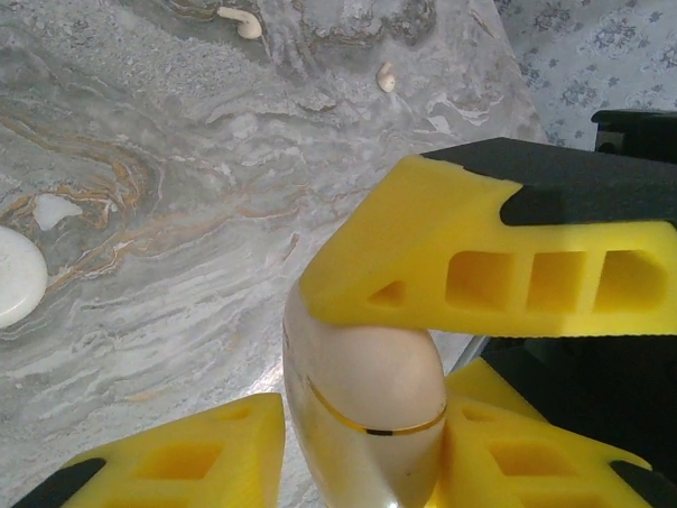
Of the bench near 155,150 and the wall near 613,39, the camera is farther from the wall.
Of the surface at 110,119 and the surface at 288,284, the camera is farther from the surface at 288,284.
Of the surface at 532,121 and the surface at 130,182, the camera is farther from the surface at 532,121.
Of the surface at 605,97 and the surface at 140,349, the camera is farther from the surface at 605,97.
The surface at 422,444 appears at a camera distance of 7.3 cm.
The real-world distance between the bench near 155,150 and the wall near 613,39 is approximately 57.8 cm.
